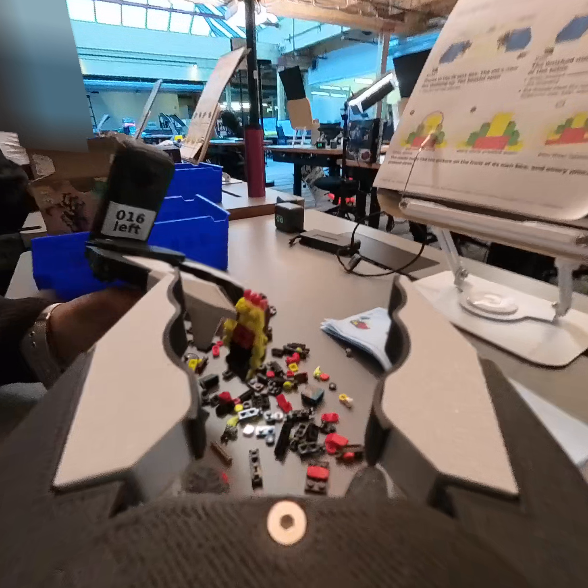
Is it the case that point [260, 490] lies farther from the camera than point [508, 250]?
no

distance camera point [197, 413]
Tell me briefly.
Maybe 7.2 cm.

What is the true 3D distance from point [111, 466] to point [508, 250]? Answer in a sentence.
I get 234.1 cm.

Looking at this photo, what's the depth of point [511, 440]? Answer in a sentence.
It's roughly 6.6 cm from the lens.

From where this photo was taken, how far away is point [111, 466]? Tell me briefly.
Around 6.0 cm.

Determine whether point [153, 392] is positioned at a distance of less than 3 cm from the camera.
no

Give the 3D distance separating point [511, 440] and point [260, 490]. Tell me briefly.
Roughly 20.9 cm.

